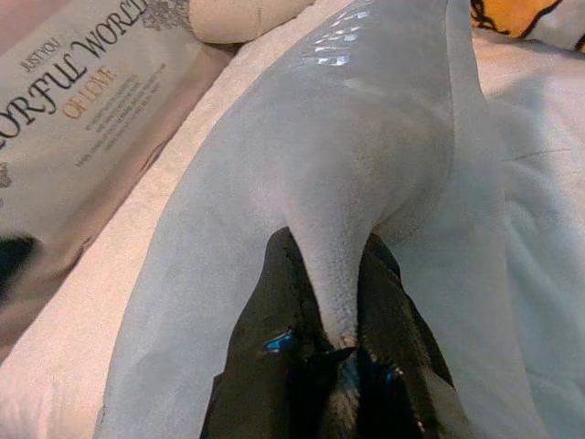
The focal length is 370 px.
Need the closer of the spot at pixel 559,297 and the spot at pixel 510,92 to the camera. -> the spot at pixel 559,297
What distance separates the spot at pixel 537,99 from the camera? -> approx. 31.2 centimeters
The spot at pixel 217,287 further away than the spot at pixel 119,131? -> nope
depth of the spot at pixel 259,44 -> approx. 109.0 centimeters
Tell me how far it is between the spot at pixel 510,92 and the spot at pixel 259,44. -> approx. 89.9 centimeters
